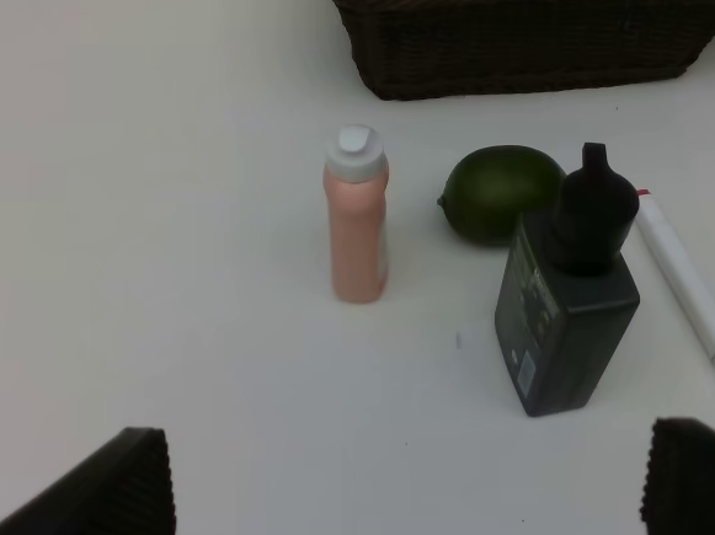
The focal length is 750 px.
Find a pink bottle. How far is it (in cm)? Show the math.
Position in the image: (356, 218)
Endpoints: (329, 214), (385, 214)
Size in the image = 385 - 329 = 56 px
Real size ≈ 2.9 cm
Distance from the camera = focal length · real size / size in the image = 750 · 2.9 / 56 = 38.8 cm
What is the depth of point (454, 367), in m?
0.412
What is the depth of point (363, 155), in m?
0.353
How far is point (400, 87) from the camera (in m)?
0.529
